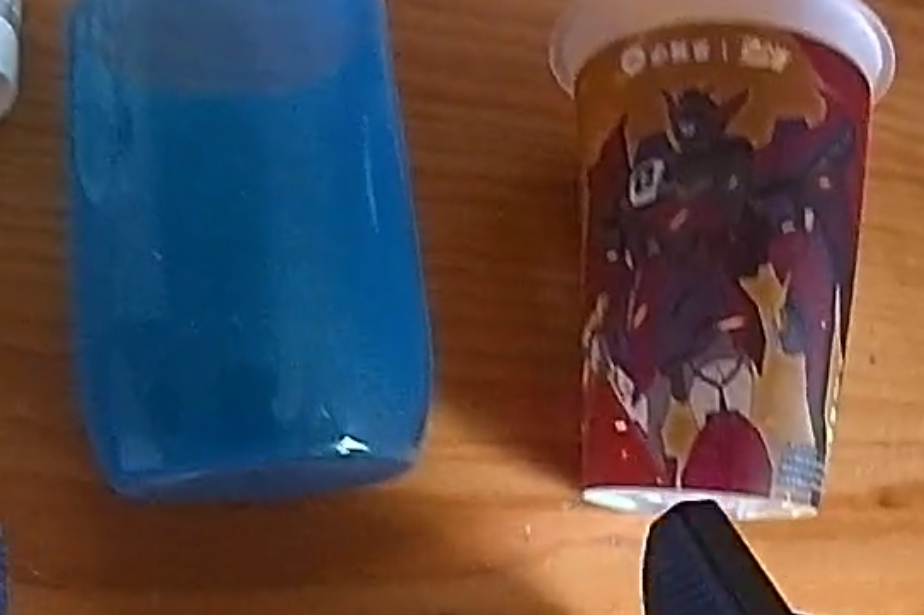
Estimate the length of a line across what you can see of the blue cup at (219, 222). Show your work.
Physical size ≈ 6.7 cm
Edge pixels: (71, 231), (413, 211)
Size in the image = √((413 - 71)² + (231 - 211)²) = 343 px
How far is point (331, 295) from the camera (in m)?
0.189
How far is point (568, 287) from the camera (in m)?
0.266
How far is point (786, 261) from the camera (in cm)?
20.6
